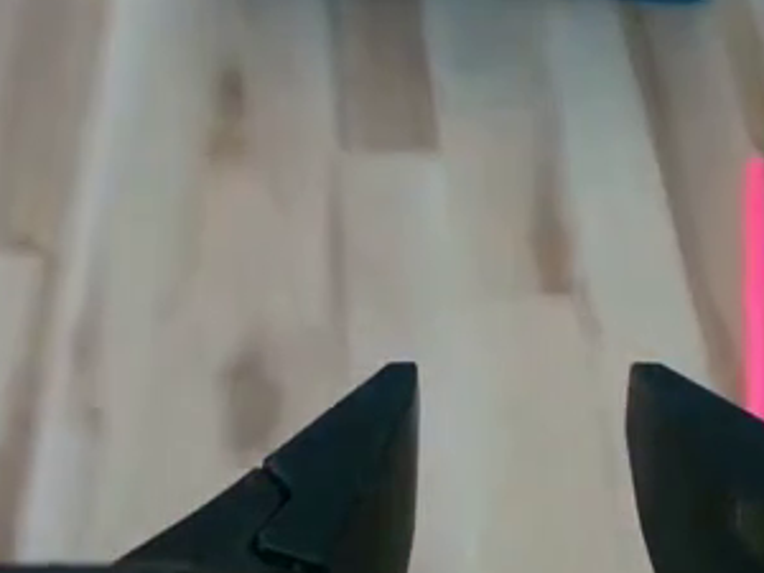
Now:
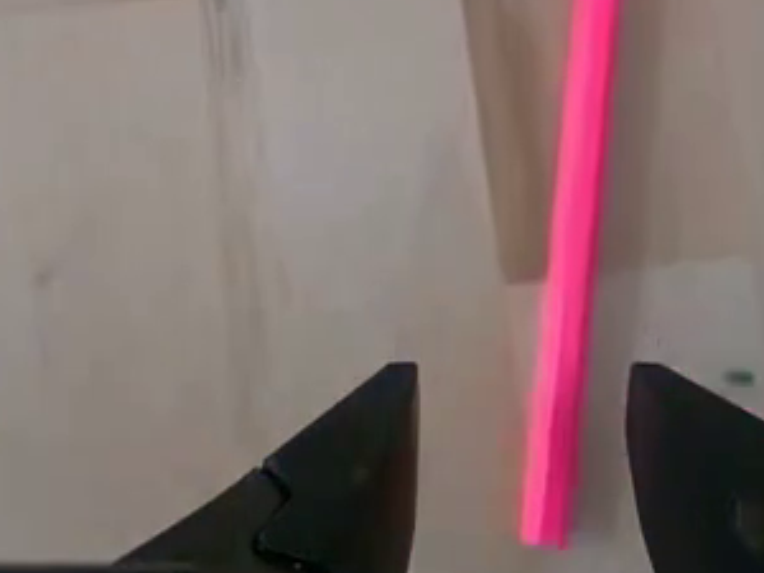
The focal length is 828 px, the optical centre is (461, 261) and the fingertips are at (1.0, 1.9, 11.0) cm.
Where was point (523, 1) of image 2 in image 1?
[724, 315]
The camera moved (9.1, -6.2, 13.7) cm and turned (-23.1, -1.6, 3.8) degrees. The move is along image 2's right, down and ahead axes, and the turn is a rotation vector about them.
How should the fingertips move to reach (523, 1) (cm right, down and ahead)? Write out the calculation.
Same point in image 1: (724, 315)
Lens distortion: small
With the camera's turn undone = (724, 315) rotated by (23.1, 1.6, -3.8) degrees = (759, -51)
Shift in x = 759 - 523 = 236 px
Pixels from centre = 759 - 461 = 298 px
Depth = (focal length * move right - pixels from centre * move ahead) / shift = (828 * 9.1 - 298 * 13.7) / 236 = (7534.8 - 4082.6) / 236 = 3452.2 / 236 = 14.6 cm
Right of the camera = (x - centre x) * depth / focal length = (523 - 461) * 14.6 / 828 = 1.1 cm
Down from the camera = (y - centre y) * depth / focal length = (1 - 261) * 14.6 / 828 = -4.6 cm
From the fingertips = (right, down, depth) - fingertips = (1.1, -4.6, 14.6) - (1.0, 1.9, 11.0) = (0.1, -6.5, 3.6) cm
Is that point where the fingertips would close? no
